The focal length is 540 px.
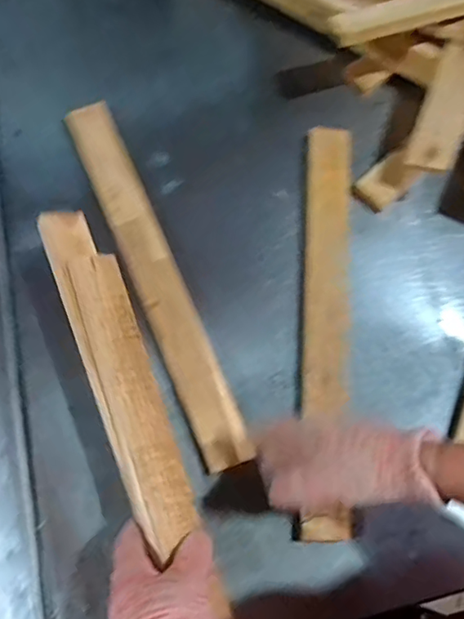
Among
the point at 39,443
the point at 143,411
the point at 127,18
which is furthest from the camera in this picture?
the point at 127,18

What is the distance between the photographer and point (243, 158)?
73.4cm

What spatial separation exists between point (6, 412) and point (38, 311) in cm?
12.1

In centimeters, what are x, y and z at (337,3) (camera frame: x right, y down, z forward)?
(14.5, -41.8, 75.0)

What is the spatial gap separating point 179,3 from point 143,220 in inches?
15.70

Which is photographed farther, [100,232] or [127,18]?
[127,18]

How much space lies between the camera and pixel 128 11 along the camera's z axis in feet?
2.754

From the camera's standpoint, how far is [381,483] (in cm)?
42.0

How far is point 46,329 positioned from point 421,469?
432mm

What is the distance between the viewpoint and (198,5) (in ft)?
2.759

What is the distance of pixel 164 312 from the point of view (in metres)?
0.628

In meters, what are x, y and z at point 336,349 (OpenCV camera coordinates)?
(0.120, 0.046, 0.616)

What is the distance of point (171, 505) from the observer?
493 millimetres

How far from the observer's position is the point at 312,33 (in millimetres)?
797

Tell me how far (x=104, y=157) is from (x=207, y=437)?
1.272 feet

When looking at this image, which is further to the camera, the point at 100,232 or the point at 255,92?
the point at 255,92

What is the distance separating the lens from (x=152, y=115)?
0.757m

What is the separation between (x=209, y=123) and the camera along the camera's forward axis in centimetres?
75.5

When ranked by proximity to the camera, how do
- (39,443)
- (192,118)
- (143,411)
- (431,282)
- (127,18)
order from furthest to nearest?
(127,18) → (192,118) → (431,282) → (39,443) → (143,411)

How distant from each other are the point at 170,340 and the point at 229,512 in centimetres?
19.9

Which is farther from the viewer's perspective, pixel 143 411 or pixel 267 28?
pixel 267 28

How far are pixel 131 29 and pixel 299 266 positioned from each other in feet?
1.525

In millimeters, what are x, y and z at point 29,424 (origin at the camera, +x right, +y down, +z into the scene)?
(-225, 127, 595)
